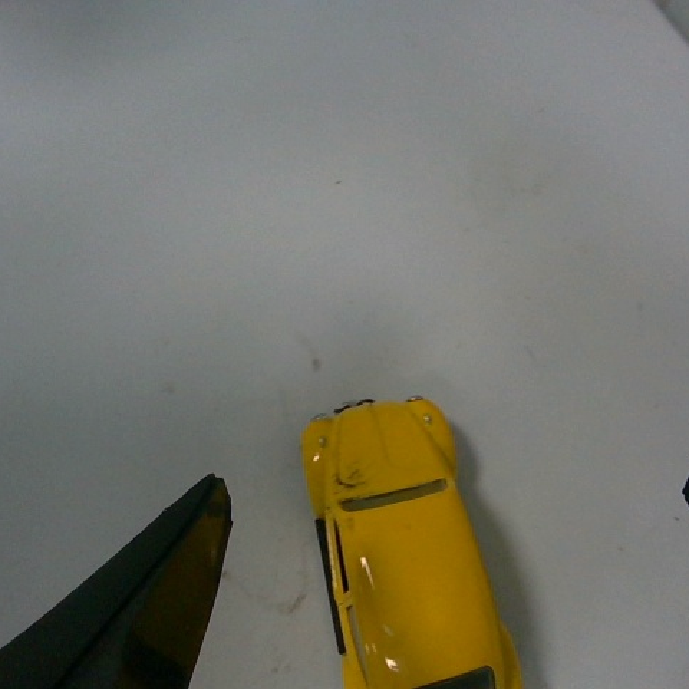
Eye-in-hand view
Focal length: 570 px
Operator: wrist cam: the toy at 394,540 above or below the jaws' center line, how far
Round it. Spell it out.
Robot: two inches down
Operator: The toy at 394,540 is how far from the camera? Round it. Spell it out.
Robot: six inches
